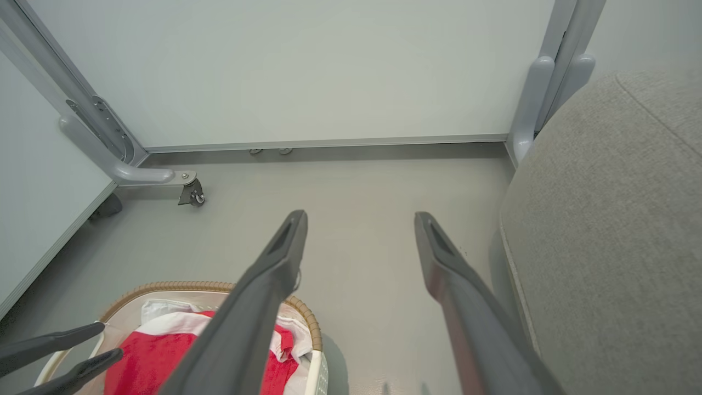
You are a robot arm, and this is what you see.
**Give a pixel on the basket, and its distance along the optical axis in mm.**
(180, 286), 342mm

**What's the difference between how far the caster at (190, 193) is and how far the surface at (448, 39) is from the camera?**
167mm

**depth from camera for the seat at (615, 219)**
183mm

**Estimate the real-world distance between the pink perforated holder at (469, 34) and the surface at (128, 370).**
not in view

